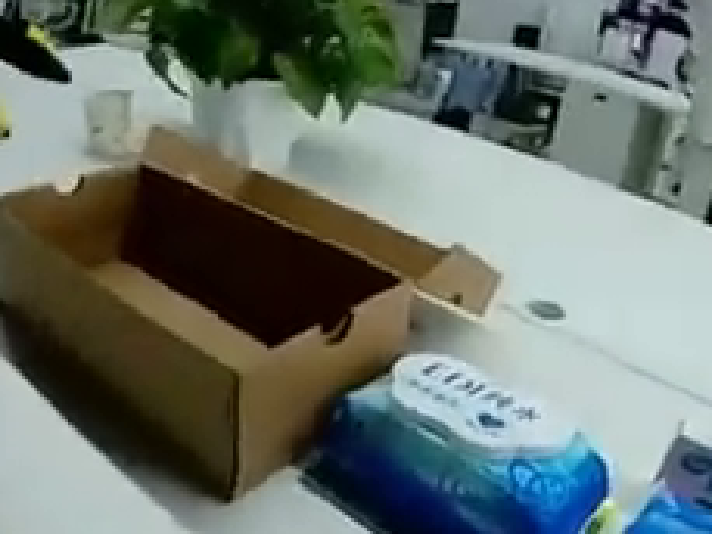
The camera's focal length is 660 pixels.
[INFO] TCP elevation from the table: 16.2 centimetres
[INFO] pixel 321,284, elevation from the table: 6.1 centimetres
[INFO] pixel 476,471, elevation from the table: 5.9 centimetres
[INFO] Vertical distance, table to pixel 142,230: 3.5 centimetres
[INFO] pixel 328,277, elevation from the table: 6.9 centimetres
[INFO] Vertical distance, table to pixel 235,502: 0.0 centimetres
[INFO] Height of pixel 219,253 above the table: 4.8 centimetres
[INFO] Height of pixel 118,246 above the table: 1.6 centimetres
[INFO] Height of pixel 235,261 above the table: 4.8 centimetres
